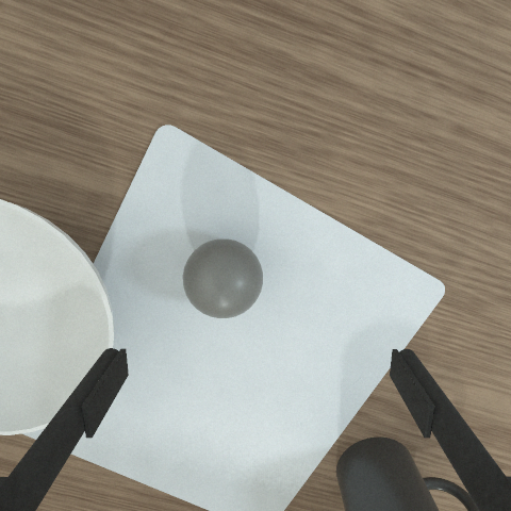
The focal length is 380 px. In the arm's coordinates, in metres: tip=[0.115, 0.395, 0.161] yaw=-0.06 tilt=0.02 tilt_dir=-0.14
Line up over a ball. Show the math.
Ball: pixel (223, 278)
Where the gripper would land: (257, 276)
Error right in the picture: about -0.022 m
Error up in the picture: about 0.003 m
Picture right, in the arm's axes = (cos(yaw), sin(yaw)) = (cos(-0.06), sin(-0.06)) = (0.998, -0.060)
Picture up, in the arm's axes = (-sin(yaw), cos(yaw)) = (0.060, 0.998)
Move = error right * picture right + error up * picture up = -0.022 * (0.998, -0.060) + 0.003 * (0.060, 0.998) = (-0.022, 0.004) m
Goal = tip + move = (0.115, 0.395) + (-0.022, 0.004) = (0.093, 0.399) m
Length of the move = sqrt((-0.022)^2 + 0.004^2) = 0.022 m
Lined up before the move (within 0.02 m)? 0.022 >= 0.02, so no
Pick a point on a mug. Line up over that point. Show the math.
Mug: pixel (389, 479)
Where the gripper would land: (257, 276)
Error right in the picture: about 0.107 m
Error up in the picture: about -0.172 m
Picture right, in the arm's axes = (cos(yaw), sin(yaw)) = (cos(-0.06), sin(-0.06)) = (0.998, -0.060)
Picture up, in the arm's axes = (-sin(yaw), cos(yaw)) = (0.060, 0.998)
Move = error right * picture right + error up * picture up = 0.107 * (0.998, -0.060) + (-0.172) * (0.060, 0.998) = (0.096, -0.178) m
Goal = tip + move = (0.115, 0.395) + (0.096, -0.178) = (0.211, 0.217) m
Length of the move = sqrt(0.096^2 + (-0.178)^2) = 0.202 m
Lined up before the move (within 0.02 m)? 0.202 >= 0.02, so no
